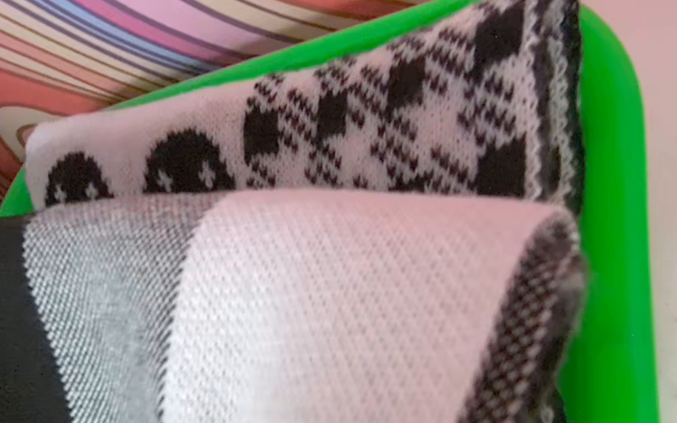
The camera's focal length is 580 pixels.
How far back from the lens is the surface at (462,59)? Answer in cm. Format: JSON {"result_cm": 21.0}
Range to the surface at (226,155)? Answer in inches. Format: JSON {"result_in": 11.1}
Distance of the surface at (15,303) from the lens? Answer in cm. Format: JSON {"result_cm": 16.0}
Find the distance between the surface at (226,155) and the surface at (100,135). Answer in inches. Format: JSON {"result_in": 3.7}
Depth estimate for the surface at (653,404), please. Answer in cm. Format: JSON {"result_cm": 16.2}
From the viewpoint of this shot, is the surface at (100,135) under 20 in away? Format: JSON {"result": true}
